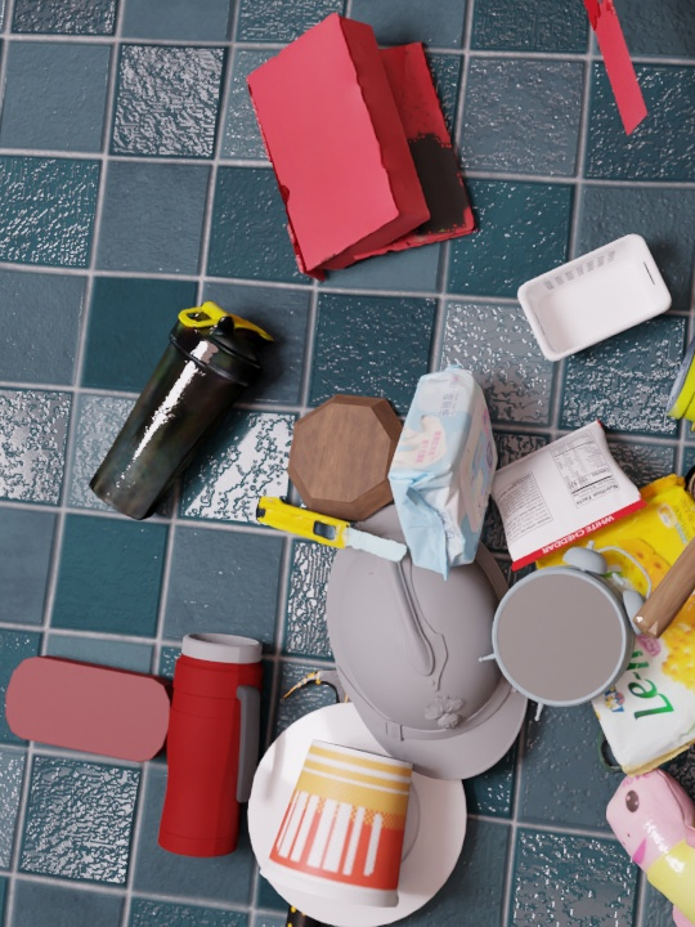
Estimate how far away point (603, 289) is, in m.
1.105
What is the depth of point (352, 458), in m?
1.147
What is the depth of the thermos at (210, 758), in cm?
112.9
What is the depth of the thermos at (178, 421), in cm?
116.5
